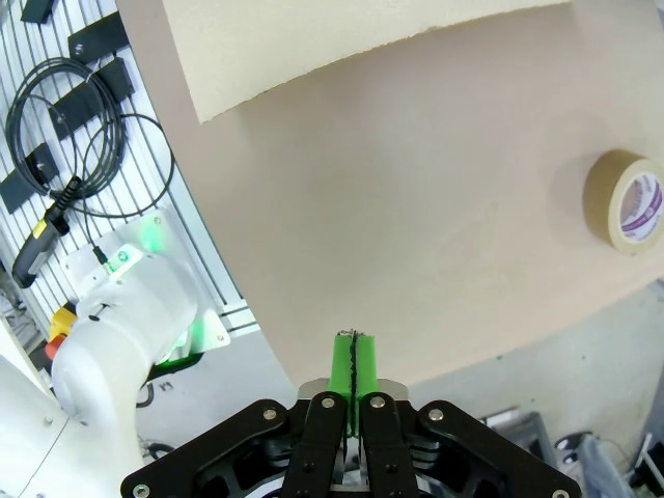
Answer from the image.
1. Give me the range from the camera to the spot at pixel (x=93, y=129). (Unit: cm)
I'd say 44.9 cm.
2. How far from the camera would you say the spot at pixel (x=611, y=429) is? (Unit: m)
It's 1.822 m away.
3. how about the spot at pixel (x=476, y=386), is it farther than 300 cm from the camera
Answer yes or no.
no
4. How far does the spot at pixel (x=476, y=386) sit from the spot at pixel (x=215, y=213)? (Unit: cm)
Around 156.2 cm, point to point.
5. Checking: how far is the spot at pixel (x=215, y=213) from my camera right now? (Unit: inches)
I'd estimate 14.1 in.
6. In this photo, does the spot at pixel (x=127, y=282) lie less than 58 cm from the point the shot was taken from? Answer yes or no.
yes
